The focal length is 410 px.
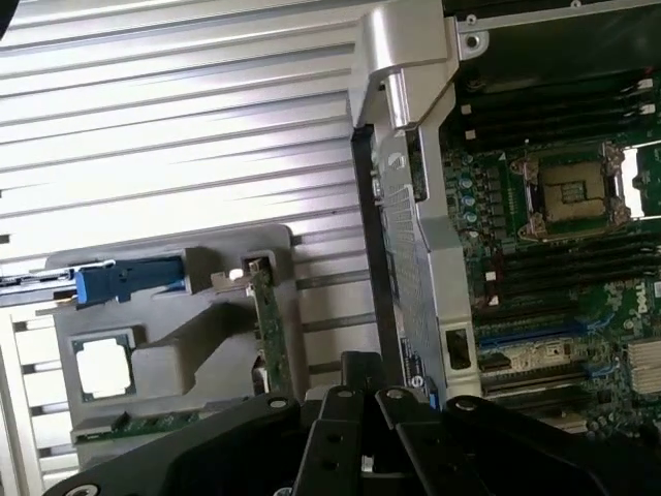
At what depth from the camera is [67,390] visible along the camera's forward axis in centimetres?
36.3

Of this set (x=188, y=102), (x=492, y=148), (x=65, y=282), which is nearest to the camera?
(x=65, y=282)

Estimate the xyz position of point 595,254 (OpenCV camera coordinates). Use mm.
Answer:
(226, 2, 343)

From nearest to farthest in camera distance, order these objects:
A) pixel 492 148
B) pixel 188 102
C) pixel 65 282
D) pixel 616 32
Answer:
pixel 65 282 < pixel 616 32 < pixel 492 148 < pixel 188 102

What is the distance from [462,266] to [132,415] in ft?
1.075

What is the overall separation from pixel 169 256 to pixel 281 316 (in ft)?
0.356

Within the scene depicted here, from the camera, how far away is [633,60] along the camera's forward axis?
30.7cm

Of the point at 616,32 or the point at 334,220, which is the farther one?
the point at 334,220

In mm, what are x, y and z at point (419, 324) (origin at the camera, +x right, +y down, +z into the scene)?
(54, 43, 243)

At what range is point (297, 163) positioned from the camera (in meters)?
0.363

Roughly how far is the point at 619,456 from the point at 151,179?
37.4 centimetres

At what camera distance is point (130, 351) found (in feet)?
1.170

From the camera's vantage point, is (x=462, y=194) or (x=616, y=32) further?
(x=462, y=194)

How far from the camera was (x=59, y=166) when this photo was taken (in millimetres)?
365

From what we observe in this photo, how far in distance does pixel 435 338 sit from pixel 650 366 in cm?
26.6

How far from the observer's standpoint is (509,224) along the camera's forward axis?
0.343 metres

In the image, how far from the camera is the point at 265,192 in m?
0.364

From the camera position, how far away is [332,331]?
1.209ft

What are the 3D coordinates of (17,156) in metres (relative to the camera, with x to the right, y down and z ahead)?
(-0.285, -0.088, 0.366)

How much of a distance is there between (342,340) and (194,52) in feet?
0.948

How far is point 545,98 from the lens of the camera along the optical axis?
1.107 feet

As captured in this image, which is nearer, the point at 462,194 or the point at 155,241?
the point at 462,194

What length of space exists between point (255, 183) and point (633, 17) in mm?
281
